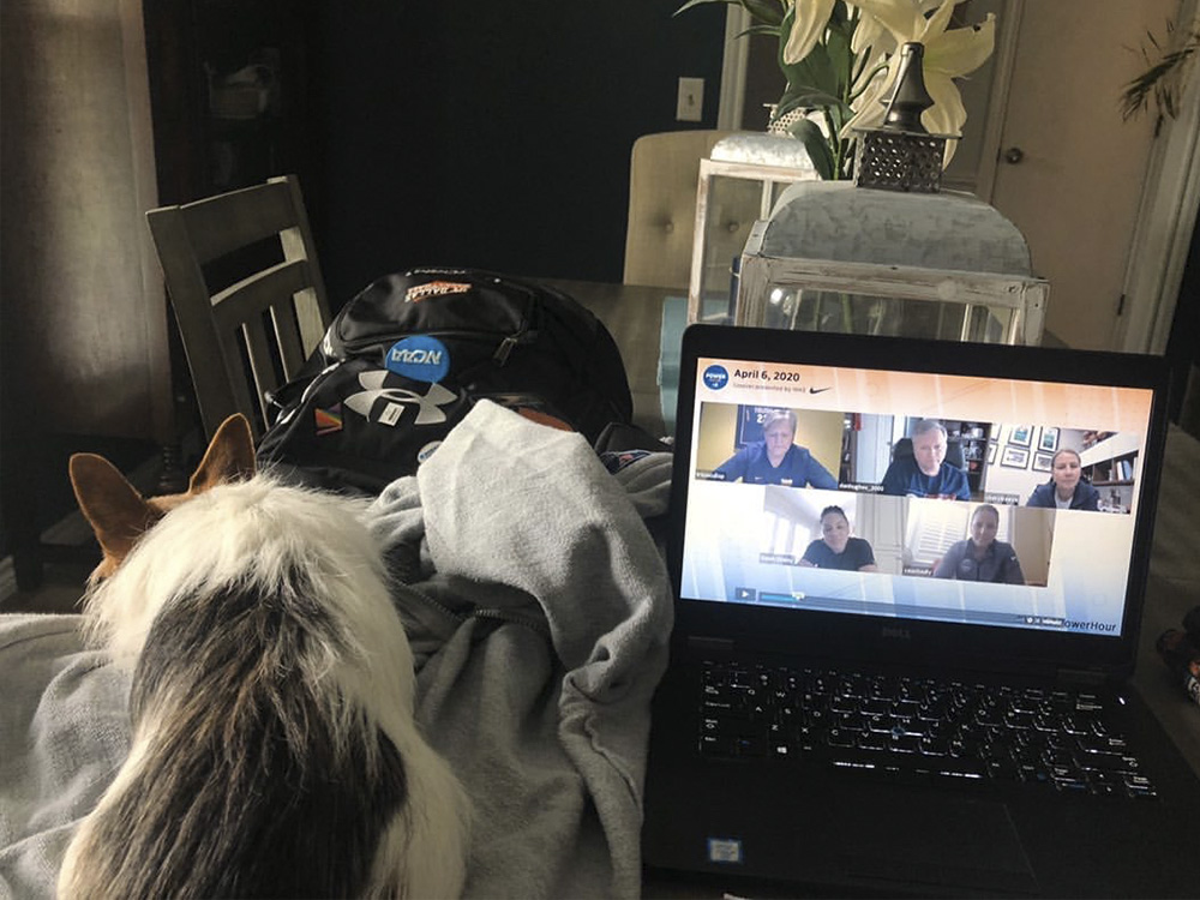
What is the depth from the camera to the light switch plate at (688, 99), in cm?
324.8
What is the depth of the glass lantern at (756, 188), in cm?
136.7
